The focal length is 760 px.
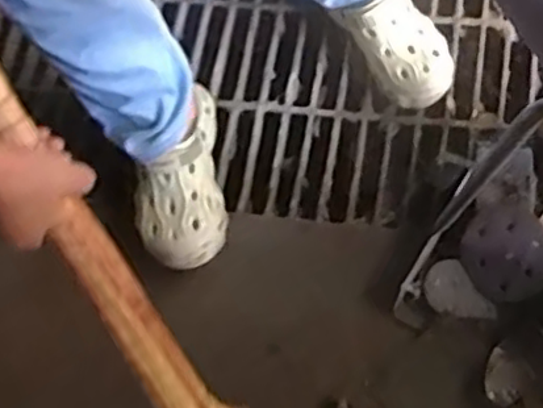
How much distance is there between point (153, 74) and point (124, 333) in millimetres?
367

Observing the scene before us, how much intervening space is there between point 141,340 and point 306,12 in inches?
24.30

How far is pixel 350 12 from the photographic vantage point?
104.1cm

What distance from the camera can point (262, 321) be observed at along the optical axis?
1.00m

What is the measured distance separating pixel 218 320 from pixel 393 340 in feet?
0.73

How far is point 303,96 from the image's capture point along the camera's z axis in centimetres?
109.6

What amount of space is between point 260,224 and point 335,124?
17.5 cm

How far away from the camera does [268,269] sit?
1.02 meters

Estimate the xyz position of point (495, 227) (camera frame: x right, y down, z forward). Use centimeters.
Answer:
(27.4, 2.9, 91.4)

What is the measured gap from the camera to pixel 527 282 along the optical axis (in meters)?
0.90

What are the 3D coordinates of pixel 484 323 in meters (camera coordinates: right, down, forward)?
(0.265, 0.148, 0.936)

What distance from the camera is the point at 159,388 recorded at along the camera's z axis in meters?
0.68

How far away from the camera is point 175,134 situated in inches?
38.65

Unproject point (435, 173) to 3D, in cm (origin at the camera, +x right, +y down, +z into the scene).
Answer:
(22.4, -4.2, 102.1)

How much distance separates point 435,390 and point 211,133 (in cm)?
45.5

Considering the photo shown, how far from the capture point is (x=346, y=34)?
3.577 feet

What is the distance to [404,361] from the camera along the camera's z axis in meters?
0.96

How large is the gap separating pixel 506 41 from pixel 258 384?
22.90 inches

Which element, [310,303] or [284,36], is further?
[284,36]
